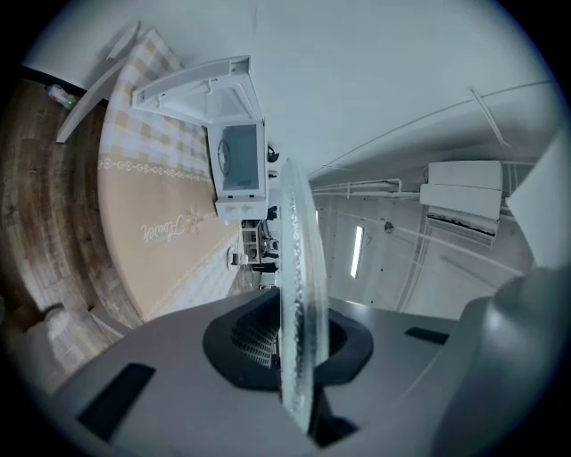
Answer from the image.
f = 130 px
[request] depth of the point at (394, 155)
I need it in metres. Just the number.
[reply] 1.499
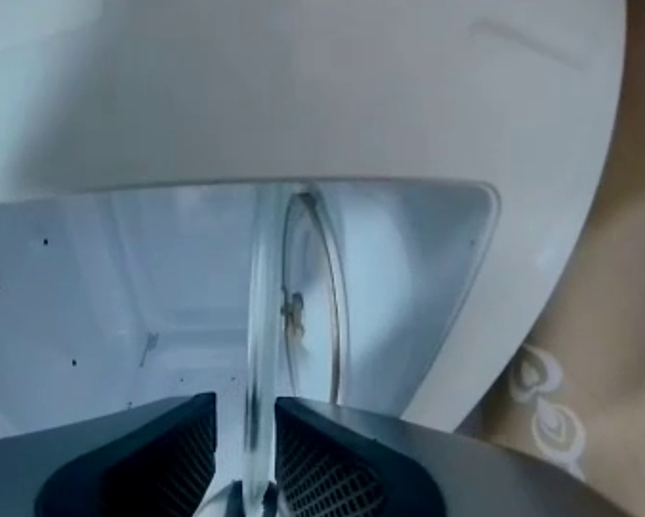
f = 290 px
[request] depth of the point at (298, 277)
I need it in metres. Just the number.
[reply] 0.204
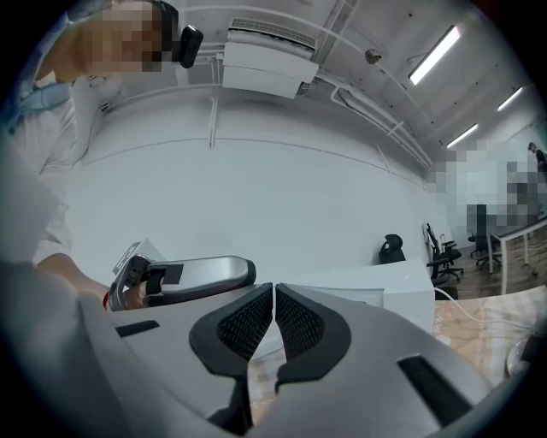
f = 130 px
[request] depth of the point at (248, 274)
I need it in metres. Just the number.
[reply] 0.093
